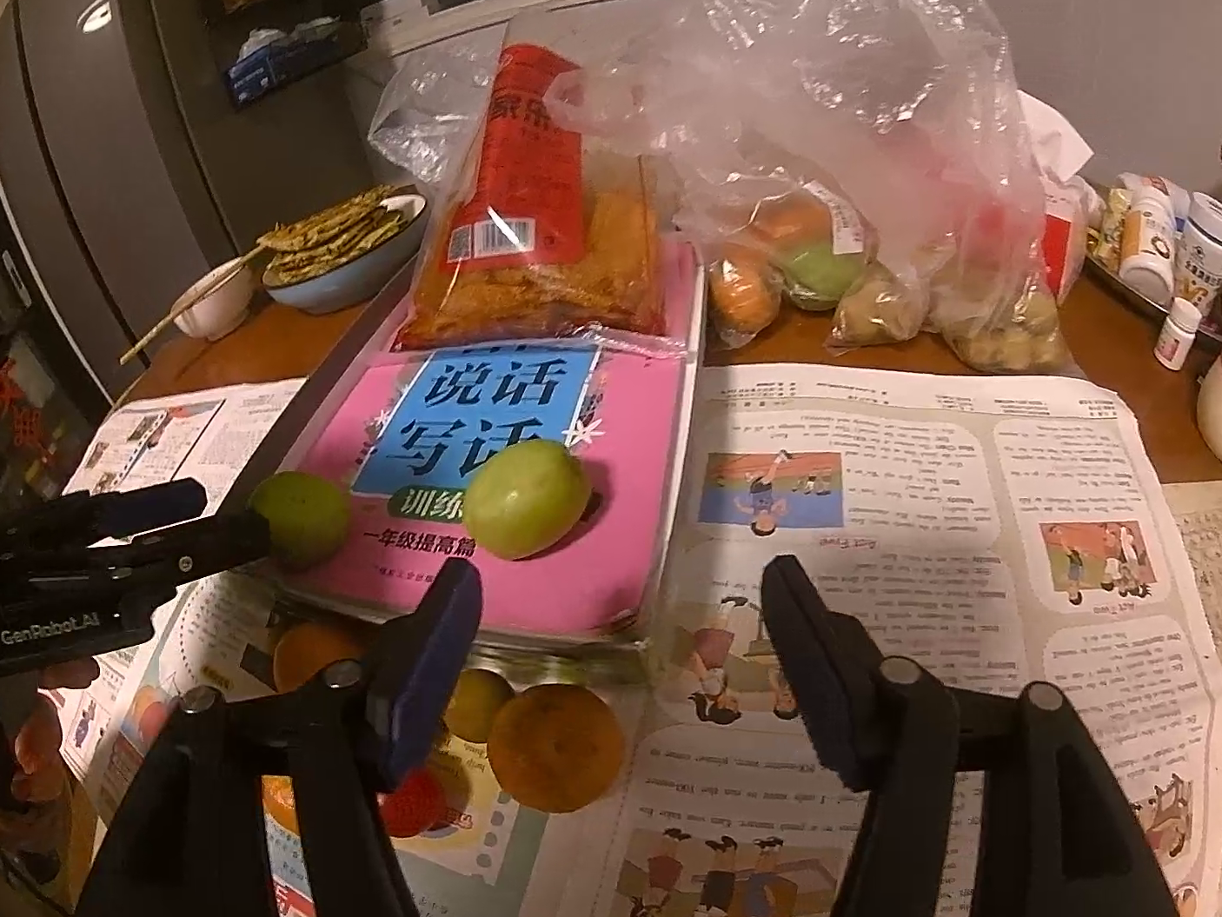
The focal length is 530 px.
In camera coordinates, the pale green fruit has a depth of 7.3 inches.
A grasp on the pale green fruit requires a jaw opening of about 2.0 inches.
